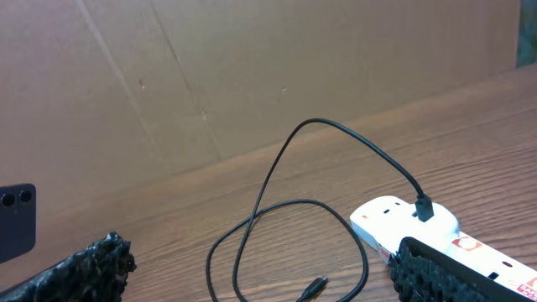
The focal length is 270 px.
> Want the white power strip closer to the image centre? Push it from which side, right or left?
right
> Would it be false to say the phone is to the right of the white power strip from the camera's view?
yes
